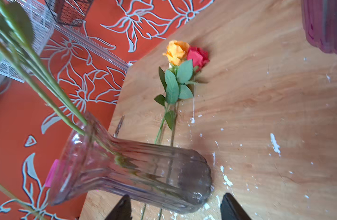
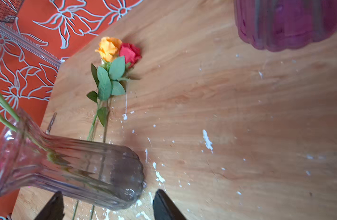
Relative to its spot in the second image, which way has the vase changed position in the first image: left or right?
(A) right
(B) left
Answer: (A)
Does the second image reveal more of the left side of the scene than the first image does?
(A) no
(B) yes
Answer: (A)
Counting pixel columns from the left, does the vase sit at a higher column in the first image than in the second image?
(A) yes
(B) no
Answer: (A)
